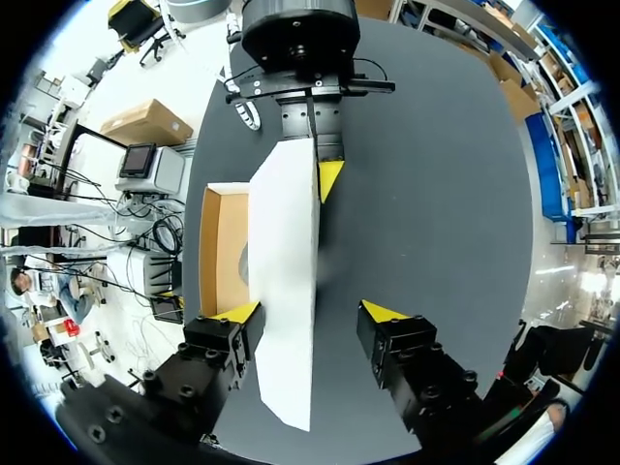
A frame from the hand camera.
Operator: Depth estimate for pixel (463, 191), please. A rough figure will do.
Robot: 26 cm
Operator: Pixel (194, 172): more than 10 cm from the lens or not? Write 1 for yes and 0 for no.
Robot: 1
Operator: In terms of distance to the camera, which is greater: pixel (293, 94) or pixel (386, 375)?
Robot: pixel (293, 94)
Operator: pixel (175, 338) or pixel (189, 217) nearer to camera
Robot: pixel (189, 217)
Operator: i need the depth for pixel (216, 119)
A rough figure will do.
Robot: 28 cm
